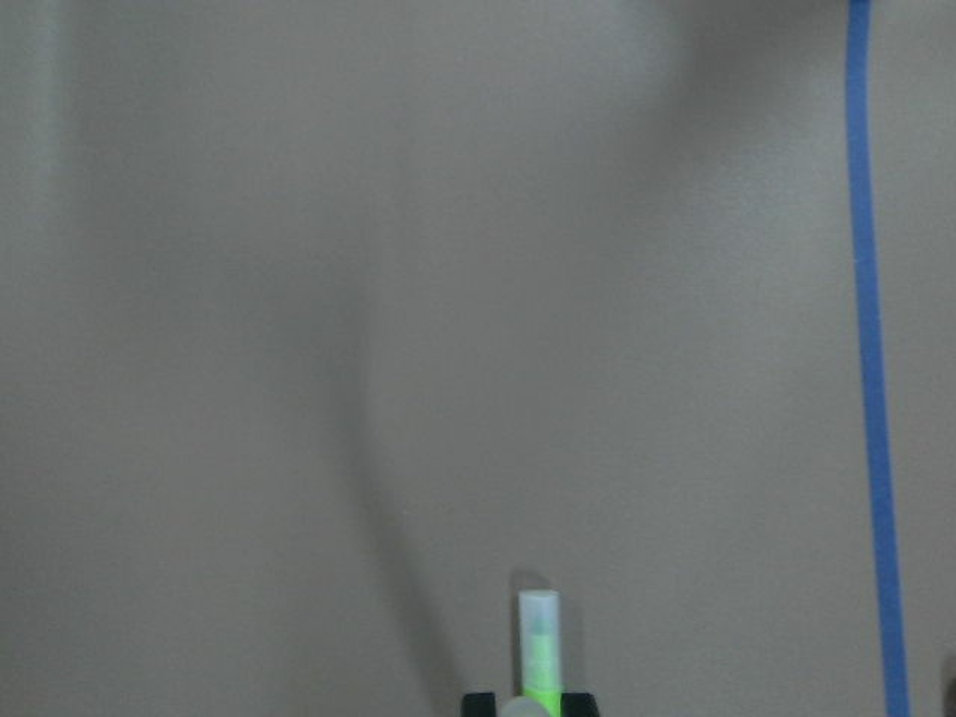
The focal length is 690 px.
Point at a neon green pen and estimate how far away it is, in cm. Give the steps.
Position in the image: (539, 608)
Edge pixels: (522, 654), (559, 652)
Size in the image = √((559 − 522)² + (654 − 652)²) = 37 px
Real size ≈ 1.5 cm
Distance from the camera = focal length × real size ÷ size in the image = 690 × 1.5 ÷ 37 = 28.0 cm
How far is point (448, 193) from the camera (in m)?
0.30
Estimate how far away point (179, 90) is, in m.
0.30
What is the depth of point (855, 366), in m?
0.30
